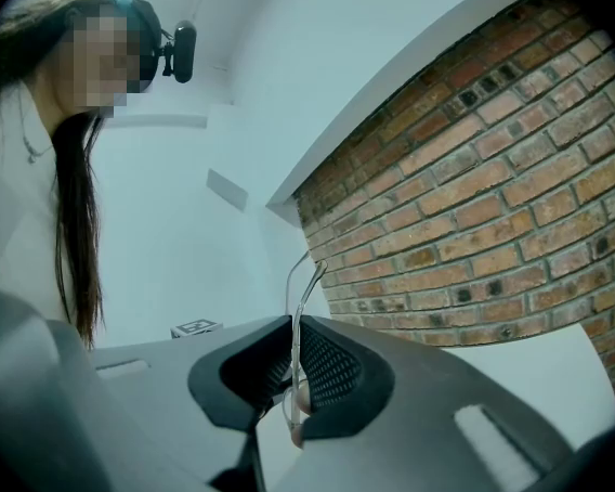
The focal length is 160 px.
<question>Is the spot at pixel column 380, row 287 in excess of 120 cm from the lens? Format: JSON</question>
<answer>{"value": false}</answer>
